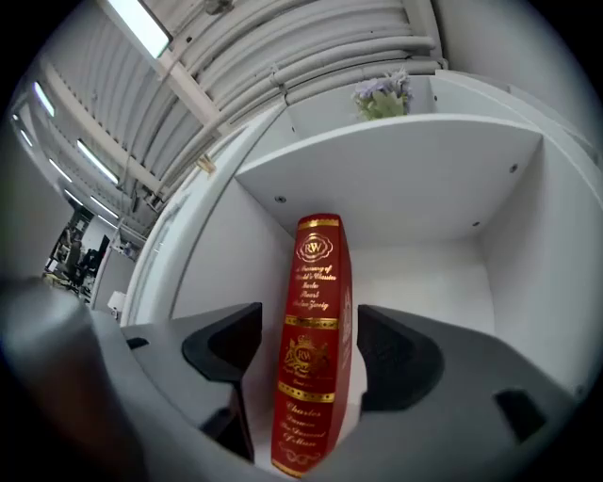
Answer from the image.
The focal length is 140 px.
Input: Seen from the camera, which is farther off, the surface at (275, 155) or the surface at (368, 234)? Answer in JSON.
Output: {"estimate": "surface at (368, 234)"}
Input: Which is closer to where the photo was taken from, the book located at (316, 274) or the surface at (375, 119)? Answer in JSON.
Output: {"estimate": "book located at (316, 274)"}
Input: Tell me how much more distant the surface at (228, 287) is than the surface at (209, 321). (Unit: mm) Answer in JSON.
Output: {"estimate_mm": 79}
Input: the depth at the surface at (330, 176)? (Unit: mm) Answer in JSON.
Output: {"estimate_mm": 152}
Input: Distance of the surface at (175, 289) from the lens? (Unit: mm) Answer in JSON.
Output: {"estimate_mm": 87}
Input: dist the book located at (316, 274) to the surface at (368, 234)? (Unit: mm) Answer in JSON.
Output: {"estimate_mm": 143}
